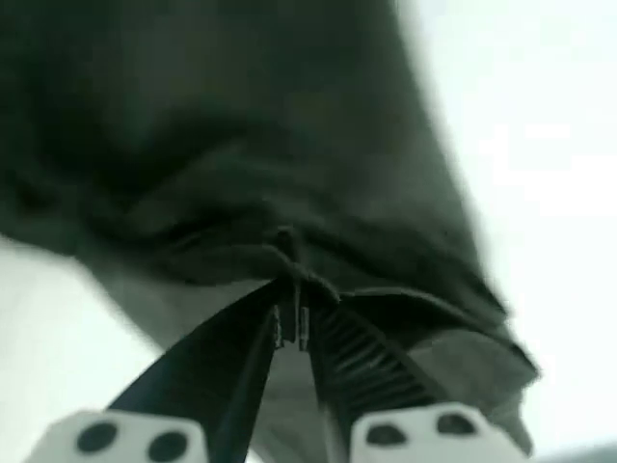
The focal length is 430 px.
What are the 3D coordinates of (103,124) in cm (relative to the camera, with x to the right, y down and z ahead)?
(-6.5, -3.2, 13.3)

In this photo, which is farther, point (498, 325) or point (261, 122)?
point (498, 325)

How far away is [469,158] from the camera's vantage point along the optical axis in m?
0.14

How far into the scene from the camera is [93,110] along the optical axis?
0.430 ft

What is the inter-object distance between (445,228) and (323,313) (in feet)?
0.18

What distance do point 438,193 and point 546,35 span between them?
0.185 ft

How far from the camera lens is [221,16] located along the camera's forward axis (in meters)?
0.12

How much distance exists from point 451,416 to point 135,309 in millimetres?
113

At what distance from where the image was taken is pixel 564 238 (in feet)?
0.51

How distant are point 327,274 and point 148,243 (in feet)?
0.19

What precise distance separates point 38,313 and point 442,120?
0.15 metres

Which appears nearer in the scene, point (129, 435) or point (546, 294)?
point (129, 435)

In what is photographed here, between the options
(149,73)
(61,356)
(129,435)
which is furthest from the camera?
(61,356)

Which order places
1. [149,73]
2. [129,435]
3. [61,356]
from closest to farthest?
[129,435] < [149,73] < [61,356]

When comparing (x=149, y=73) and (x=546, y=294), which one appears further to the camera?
(x=546, y=294)

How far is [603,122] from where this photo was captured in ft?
0.47

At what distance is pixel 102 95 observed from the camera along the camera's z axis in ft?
0.43

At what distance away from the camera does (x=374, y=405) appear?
0.276ft

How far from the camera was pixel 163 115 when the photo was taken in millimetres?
132

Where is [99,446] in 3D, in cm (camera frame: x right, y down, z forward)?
(-3.4, 3.3, 6.7)

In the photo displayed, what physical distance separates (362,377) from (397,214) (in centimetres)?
6.6

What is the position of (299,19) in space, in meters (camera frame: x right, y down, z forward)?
(-0.005, -0.061, 0.125)

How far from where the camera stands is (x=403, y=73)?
0.13m
